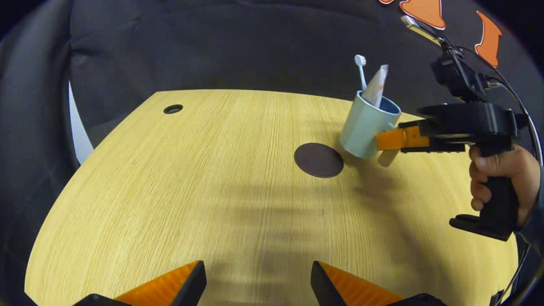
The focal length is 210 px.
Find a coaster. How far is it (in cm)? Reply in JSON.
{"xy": [318, 160], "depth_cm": 36.9}
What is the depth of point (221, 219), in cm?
28.2
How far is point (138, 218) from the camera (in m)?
0.275
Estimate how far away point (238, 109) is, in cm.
48.9
